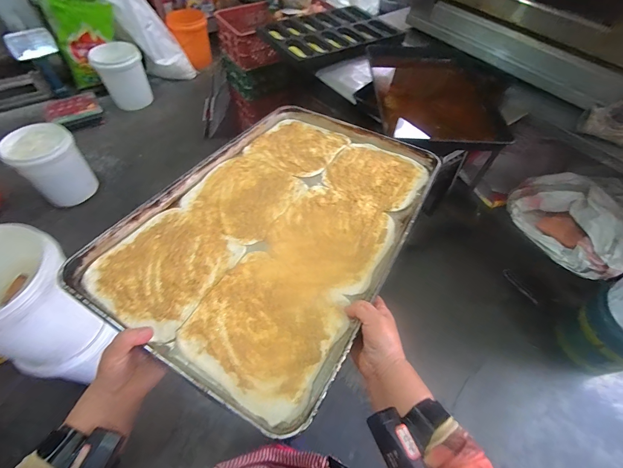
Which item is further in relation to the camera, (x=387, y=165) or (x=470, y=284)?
(x=470, y=284)

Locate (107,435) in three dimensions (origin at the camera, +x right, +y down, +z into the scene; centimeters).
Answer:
(-21.1, 20.8, 31.6)

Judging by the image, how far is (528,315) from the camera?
4.712ft

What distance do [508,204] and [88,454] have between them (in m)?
1.80

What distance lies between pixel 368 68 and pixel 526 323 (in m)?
1.35

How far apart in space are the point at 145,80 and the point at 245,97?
3.485 ft

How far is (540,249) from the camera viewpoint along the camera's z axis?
145.2cm

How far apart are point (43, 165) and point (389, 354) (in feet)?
6.33

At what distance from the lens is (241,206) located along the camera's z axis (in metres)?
0.55

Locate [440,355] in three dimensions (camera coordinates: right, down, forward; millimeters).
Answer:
(623, 584, 1475)

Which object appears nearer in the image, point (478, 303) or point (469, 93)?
point (469, 93)

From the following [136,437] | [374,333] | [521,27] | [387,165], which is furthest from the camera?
[521,27]

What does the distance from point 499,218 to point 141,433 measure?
1.88 metres

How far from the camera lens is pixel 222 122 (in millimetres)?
2255

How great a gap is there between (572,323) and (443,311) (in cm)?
52.2

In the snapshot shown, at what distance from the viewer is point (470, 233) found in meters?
1.67

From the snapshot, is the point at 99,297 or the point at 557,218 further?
the point at 557,218

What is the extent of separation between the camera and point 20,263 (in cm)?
87.5

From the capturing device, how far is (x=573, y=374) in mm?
1310

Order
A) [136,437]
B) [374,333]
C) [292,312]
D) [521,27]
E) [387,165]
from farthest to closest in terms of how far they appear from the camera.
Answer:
1. [521,27]
2. [136,437]
3. [387,165]
4. [292,312]
5. [374,333]

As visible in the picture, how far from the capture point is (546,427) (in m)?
1.25

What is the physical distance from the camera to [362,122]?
1186 mm

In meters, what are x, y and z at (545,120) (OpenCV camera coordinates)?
(0.958, -0.464, 1.250)
